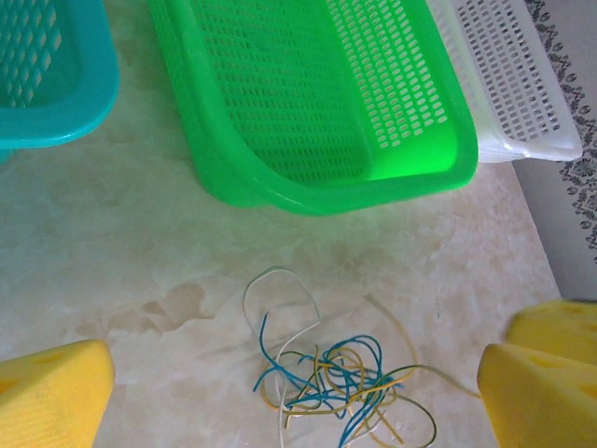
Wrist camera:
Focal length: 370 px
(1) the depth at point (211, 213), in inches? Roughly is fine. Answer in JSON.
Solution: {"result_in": 10}
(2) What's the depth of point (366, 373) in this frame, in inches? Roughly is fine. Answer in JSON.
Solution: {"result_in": 12}
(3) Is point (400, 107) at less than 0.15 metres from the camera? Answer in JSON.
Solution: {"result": false}
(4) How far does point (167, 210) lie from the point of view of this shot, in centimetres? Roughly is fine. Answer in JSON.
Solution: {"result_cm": 25}
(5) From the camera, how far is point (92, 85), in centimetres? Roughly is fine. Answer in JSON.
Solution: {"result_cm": 13}
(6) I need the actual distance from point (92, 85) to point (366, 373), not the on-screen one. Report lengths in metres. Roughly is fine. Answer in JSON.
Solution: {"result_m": 0.28}
